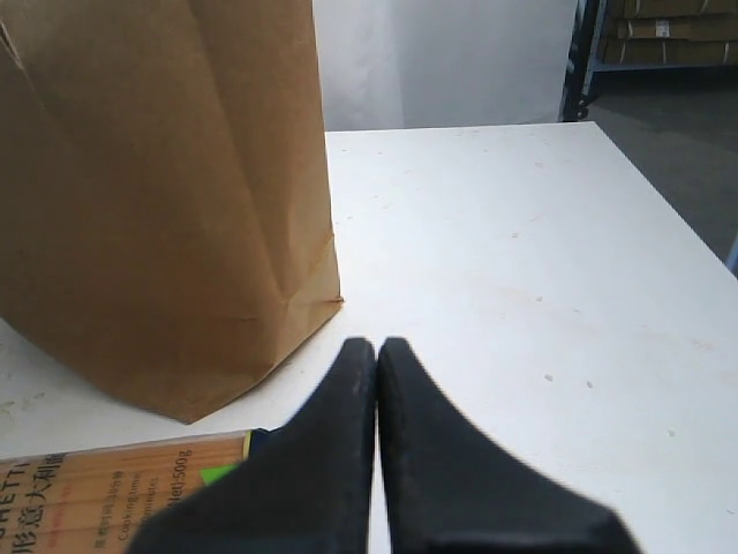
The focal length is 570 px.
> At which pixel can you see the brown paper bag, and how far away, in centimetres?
(163, 196), 26 centimeters
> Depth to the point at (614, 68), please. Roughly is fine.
286 centimeters.
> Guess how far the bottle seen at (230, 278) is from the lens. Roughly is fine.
This photo doesn't show any bottle.
